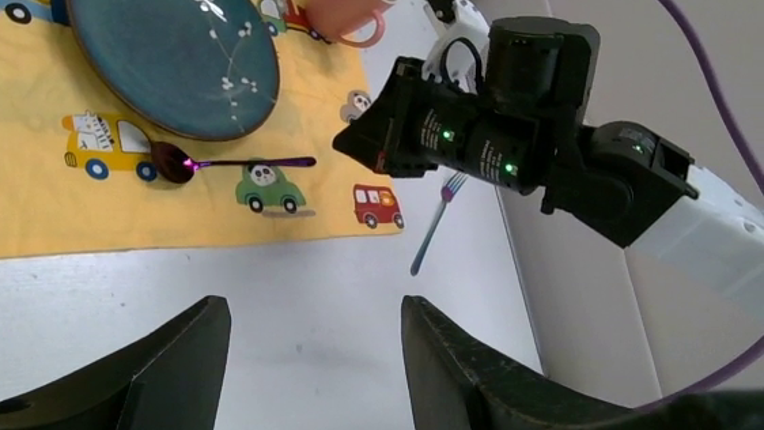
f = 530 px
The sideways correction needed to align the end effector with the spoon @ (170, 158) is 13.7 cm left.
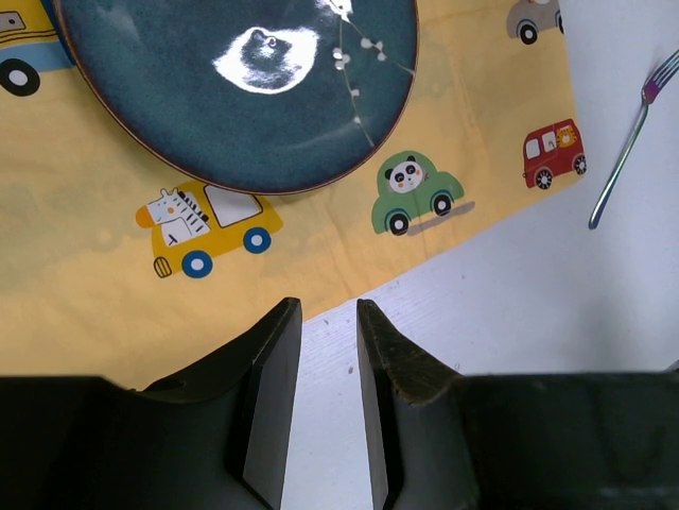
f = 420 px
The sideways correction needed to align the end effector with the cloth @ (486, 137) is 13.1 cm right.
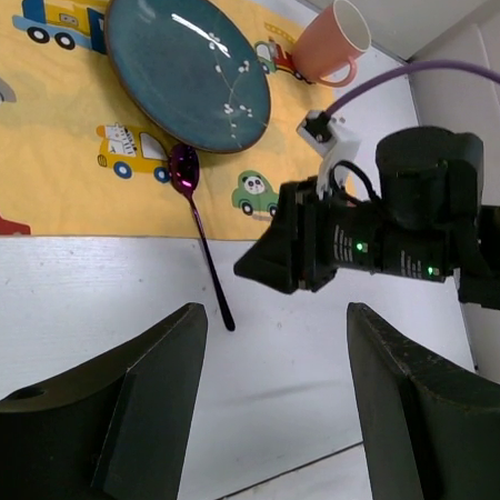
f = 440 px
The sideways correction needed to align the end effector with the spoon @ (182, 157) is 11.1 cm left.
